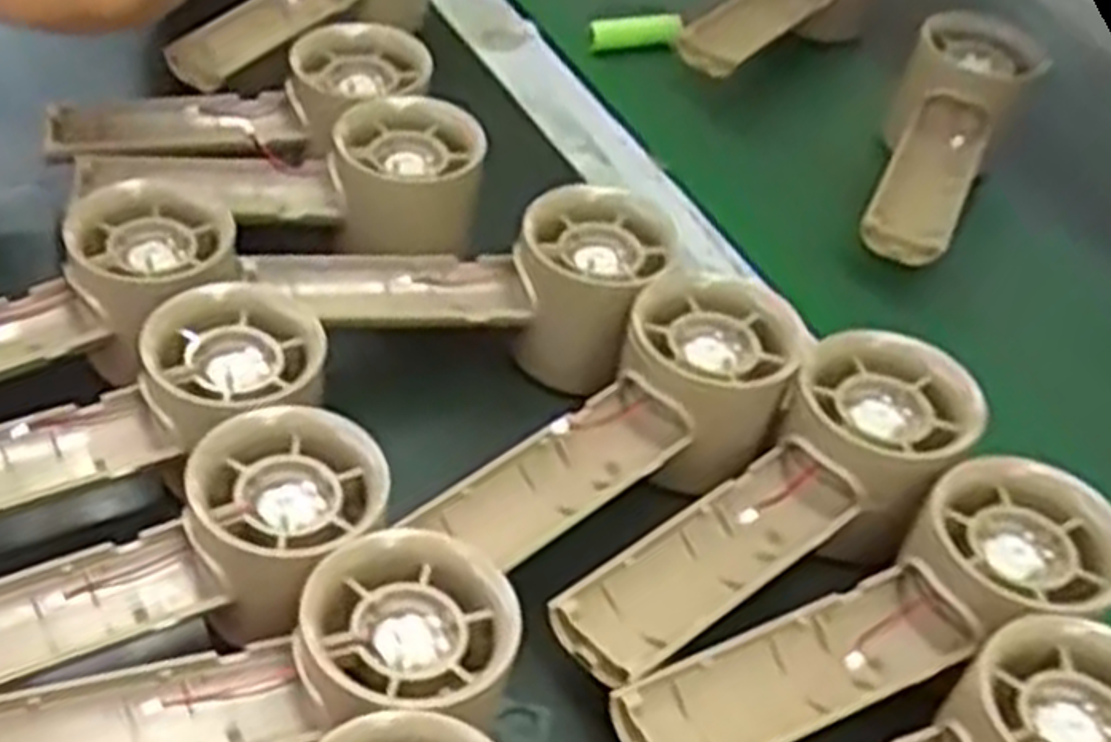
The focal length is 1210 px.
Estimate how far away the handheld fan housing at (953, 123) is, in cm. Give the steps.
Edge pixels: (998, 19), (879, 259)
True span ≈ 11.7 cm
Span in the image = √((998 − 879)² + (259 − 19)²) = 268 px
Depth = focal length × true span / span in the image = 1210 × 11.7 / 268 = 52.8 cm
